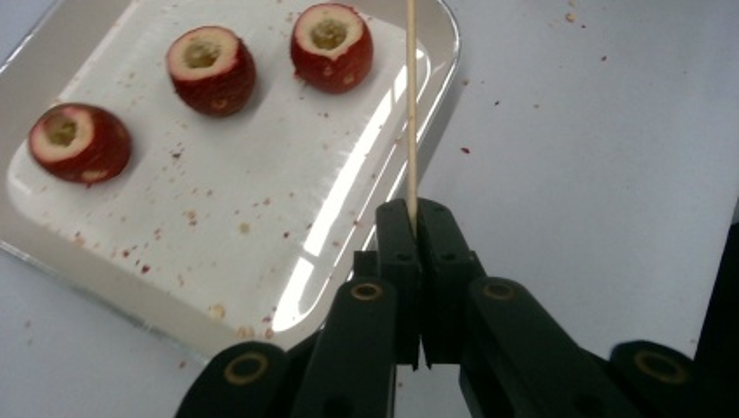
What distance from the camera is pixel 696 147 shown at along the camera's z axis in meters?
0.142

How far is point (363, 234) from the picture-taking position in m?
0.134

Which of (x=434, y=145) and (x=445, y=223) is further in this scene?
(x=434, y=145)

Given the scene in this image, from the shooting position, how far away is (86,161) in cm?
12.7

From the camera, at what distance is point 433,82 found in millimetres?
148

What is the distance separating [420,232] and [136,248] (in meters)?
0.106

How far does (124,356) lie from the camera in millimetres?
128

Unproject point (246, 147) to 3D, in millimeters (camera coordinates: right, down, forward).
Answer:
(-46, -23, 144)

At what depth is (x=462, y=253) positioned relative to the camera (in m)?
0.076

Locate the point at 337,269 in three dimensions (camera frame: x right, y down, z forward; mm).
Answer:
(-11, 21, 131)

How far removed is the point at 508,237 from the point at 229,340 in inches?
3.98

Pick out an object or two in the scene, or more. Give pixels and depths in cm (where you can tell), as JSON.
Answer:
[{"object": "skewer", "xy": [412, 105]}, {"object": "tray", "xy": [365, 166], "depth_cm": 14.1}]

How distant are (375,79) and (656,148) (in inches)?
4.36

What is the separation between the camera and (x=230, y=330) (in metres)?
0.125

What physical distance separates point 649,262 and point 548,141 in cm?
5.5

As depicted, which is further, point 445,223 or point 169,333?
point 169,333

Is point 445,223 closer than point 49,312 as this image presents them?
Yes

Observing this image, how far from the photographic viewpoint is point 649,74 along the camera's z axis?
0.494 feet
